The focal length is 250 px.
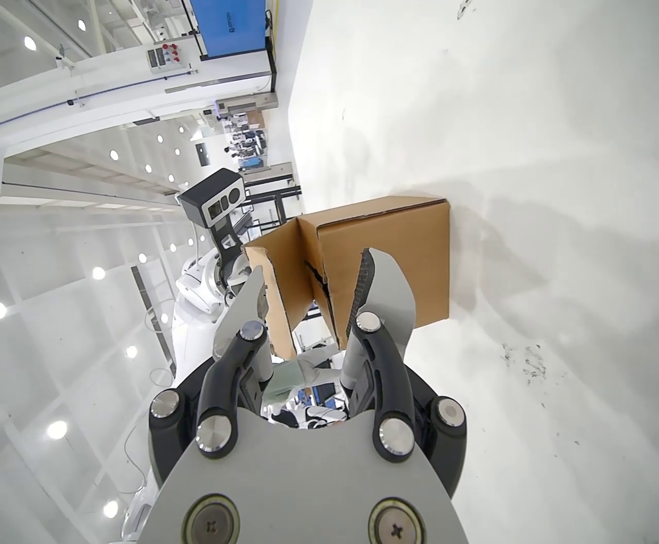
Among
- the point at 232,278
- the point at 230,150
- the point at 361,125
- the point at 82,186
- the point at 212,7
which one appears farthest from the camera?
the point at 230,150

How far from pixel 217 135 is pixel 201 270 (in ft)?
19.46

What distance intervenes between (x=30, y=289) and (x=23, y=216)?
104.3 centimetres

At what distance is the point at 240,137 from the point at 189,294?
5439 millimetres

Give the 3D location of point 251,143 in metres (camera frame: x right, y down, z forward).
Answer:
(-1.122, -2.566, 4.971)

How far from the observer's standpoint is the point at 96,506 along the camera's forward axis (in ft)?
11.61

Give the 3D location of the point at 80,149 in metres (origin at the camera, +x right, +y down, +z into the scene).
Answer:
(-3.548, -1.935, 3.799)

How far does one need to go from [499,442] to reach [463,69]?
0.21 metres

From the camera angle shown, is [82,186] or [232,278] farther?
[82,186]

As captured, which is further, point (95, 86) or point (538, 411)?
point (95, 86)

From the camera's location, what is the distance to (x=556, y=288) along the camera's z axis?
89mm

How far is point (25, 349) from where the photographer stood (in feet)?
10.24

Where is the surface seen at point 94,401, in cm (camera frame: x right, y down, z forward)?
(-330.6, 205.5, 385.8)

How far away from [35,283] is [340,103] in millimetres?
4904

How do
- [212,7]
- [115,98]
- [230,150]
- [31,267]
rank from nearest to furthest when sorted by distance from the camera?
1. [212,7]
2. [115,98]
3. [31,267]
4. [230,150]

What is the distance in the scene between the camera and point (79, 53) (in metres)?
3.28

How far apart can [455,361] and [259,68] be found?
4.22 metres

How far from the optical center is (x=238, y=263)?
29.2 centimetres

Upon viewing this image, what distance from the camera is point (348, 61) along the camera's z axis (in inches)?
8.29

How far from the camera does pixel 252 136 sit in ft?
16.10

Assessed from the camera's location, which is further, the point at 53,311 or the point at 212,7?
the point at 53,311

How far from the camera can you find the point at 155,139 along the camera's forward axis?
5297 mm

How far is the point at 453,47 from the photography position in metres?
0.10
